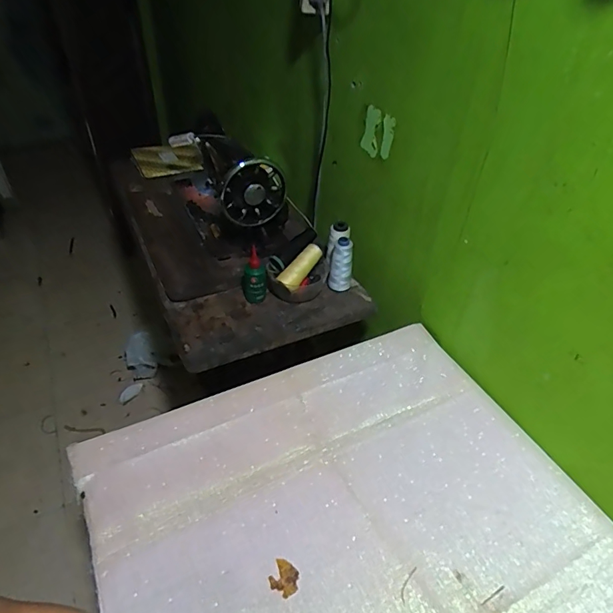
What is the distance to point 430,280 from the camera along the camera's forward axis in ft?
2.632

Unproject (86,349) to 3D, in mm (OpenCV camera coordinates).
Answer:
(-845, 165, 1751)

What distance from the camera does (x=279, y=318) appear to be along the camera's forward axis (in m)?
0.862

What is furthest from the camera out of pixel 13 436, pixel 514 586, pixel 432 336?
pixel 13 436

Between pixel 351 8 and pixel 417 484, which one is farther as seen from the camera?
pixel 351 8

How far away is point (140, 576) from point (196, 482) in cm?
12.4

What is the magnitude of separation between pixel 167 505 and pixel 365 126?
27.41 inches

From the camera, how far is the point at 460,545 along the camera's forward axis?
567mm

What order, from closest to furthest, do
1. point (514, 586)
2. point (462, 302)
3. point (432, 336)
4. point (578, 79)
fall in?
point (578, 79) < point (514, 586) < point (462, 302) < point (432, 336)

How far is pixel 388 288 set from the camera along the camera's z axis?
91.5 cm

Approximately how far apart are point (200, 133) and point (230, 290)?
36.9 cm

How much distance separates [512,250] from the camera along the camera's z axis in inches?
24.28

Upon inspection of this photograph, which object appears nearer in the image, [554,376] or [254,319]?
[554,376]

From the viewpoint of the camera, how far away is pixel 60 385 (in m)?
1.601

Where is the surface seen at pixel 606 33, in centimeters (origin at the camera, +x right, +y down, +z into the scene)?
(29.1, -26.5, 44.4)

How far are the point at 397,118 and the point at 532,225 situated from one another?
0.311 meters

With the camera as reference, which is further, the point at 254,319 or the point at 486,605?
the point at 254,319

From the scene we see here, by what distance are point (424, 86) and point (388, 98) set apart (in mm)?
87

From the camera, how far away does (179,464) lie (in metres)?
0.636

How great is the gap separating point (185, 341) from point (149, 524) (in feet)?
1.050

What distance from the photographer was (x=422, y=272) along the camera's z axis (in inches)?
32.42

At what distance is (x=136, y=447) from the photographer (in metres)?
0.646

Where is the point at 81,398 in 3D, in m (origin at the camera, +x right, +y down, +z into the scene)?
(-0.767, 0.315, 1.556)
